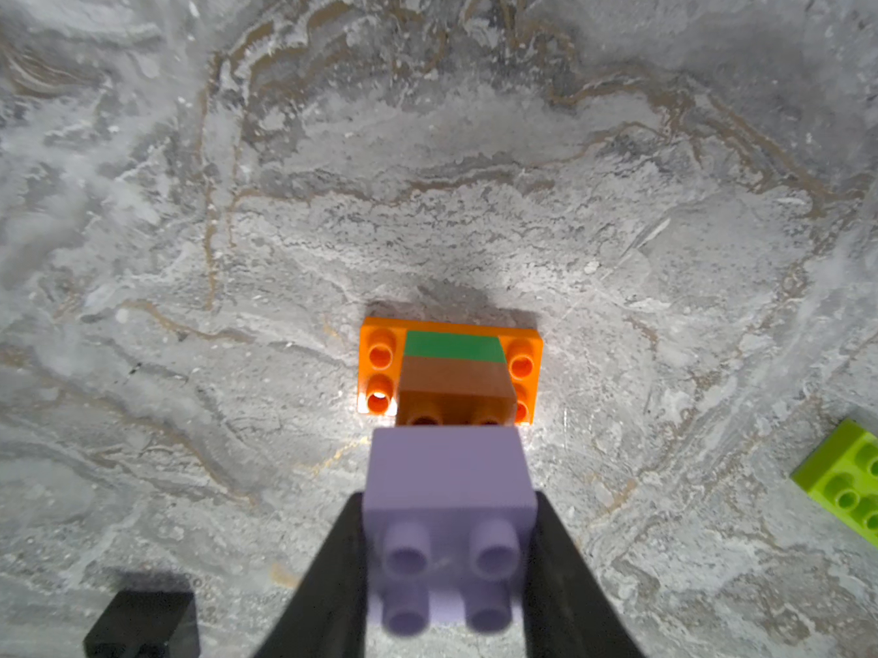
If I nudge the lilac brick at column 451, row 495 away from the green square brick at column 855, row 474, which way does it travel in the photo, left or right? Left
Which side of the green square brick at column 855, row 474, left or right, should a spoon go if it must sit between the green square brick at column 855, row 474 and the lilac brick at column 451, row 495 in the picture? Left
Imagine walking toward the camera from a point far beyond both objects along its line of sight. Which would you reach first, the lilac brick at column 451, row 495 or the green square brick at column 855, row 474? The green square brick
